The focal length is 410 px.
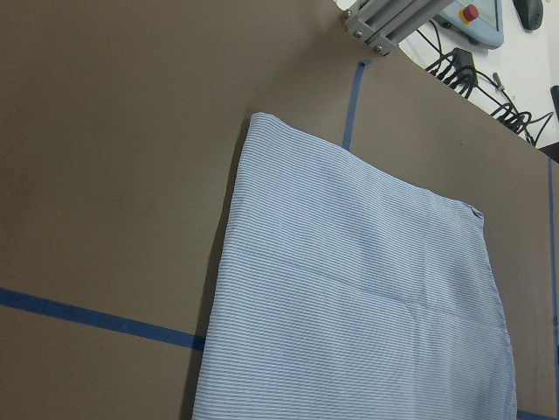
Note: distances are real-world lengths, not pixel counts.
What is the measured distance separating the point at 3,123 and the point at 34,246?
0.291 ft

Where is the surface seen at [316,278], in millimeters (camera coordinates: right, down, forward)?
(34, 61, 373)

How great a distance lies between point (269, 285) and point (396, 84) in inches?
12.47

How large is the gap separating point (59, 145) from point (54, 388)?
167 mm

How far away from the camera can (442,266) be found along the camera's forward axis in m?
0.465

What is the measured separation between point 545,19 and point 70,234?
1.256m

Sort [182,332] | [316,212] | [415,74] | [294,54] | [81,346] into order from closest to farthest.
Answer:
1. [81,346]
2. [182,332]
3. [316,212]
4. [294,54]
5. [415,74]

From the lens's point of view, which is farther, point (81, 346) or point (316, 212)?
point (316, 212)

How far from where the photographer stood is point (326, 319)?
14.53 inches

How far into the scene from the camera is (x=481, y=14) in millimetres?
818

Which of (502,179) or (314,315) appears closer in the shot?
(314,315)

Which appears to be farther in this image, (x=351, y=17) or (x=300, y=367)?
(x=351, y=17)

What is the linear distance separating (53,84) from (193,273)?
0.178m

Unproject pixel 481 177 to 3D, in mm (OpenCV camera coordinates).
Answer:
(277, -48, 558)

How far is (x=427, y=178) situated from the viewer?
49.8cm

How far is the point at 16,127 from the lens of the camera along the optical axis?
0.285 metres

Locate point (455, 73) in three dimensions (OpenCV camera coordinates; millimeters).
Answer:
(288, -227, 666)

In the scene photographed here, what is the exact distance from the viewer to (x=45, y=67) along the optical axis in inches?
11.97

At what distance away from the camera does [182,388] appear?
304 mm

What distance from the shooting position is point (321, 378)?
1.161 ft

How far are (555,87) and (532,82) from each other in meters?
0.107

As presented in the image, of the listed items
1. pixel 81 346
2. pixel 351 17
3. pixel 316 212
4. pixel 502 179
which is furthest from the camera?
pixel 502 179

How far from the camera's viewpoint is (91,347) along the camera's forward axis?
0.277 meters
